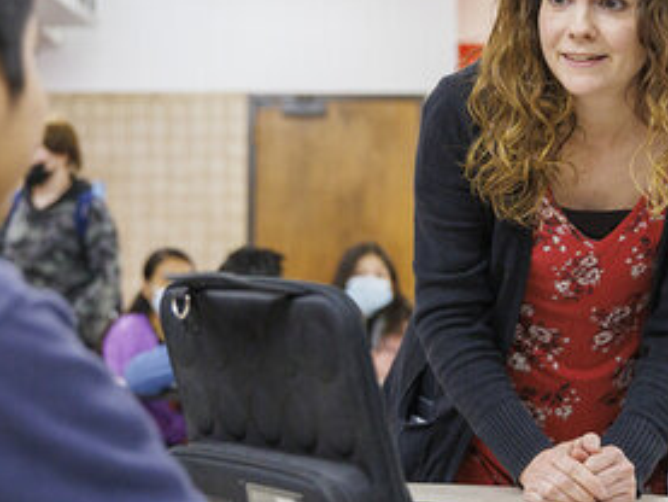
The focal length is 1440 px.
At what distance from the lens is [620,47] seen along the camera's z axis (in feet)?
6.45

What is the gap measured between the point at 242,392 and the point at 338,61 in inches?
323

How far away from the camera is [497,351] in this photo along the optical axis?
200 cm

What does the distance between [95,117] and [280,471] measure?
27.6 ft

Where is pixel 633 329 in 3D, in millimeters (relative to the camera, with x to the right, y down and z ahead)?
(420, 110, 2004)

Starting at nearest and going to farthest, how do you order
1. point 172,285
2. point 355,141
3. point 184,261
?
point 172,285 → point 184,261 → point 355,141

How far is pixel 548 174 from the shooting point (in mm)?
2003

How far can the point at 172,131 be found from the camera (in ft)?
31.0

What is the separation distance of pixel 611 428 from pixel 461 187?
15.4 inches

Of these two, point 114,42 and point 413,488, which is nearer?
point 413,488

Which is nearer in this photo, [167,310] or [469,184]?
[167,310]

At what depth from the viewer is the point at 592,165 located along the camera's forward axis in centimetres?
205

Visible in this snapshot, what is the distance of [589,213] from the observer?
1991mm

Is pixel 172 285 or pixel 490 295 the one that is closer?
pixel 172 285

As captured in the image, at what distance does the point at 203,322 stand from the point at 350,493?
0.87 ft

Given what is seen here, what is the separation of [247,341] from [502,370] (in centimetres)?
72

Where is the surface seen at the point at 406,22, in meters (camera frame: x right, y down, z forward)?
(0.47, -1.49, 9.41)

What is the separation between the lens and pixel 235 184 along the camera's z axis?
30.9 ft

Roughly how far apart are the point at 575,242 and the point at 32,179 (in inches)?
171

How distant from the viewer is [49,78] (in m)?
9.66

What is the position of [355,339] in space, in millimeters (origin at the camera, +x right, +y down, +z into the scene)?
(18, 71, 1167)

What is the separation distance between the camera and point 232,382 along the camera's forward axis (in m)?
1.34

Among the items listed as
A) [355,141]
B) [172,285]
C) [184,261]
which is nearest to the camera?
[172,285]
